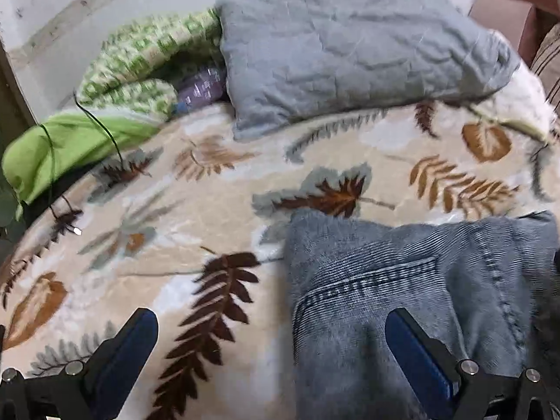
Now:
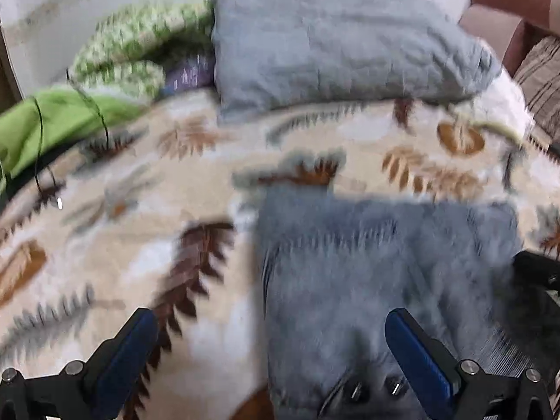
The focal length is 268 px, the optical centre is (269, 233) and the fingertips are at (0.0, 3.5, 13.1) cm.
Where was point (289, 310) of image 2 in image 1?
[320, 370]
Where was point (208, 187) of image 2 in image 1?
[228, 211]
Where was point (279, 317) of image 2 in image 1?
[309, 378]
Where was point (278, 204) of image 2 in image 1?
[305, 232]
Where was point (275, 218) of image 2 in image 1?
[303, 248]
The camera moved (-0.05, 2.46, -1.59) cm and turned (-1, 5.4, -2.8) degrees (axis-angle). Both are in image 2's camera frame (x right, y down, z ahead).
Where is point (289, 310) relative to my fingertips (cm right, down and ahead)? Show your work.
Same point in image 1: (320, 370)
Lens distortion: too large to triangulate
Estimated depth ≈ 15.2 cm
Right of the camera = (x - centre x) * depth / focal length = (289 - 269) * 15.2 / 268 = 1.1 cm
Down from the camera = (y - centre y) * depth / focal length = (310 - 233) * 15.2 / 268 = 4.4 cm
Offset = (right, down, depth) - fingertips = (1.1, 4.4, 15.2) - (0.0, 3.5, 13.1) = (1.1, 0.9, 2.1) cm
Between the fingers? no
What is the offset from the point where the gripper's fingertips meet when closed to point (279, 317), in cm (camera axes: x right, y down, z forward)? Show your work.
Same point in image 1: (309, 378)
Lens distortion: too large to triangulate
Estimated depth ≈ 15.2 cm
Right of the camera = (x - centre x) * depth / focal length = (279 - 269) * 15.2 / 268 = 0.6 cm
Down from the camera = (y - centre y) * depth / focal length = (317 - 233) * 15.2 / 268 = 4.8 cm
Offset = (right, down, depth) - fingertips = (0.6, 4.8, 15.2) - (0.0, 3.5, 13.1) = (0.6, 1.3, 2.1) cm
Between the fingers? no
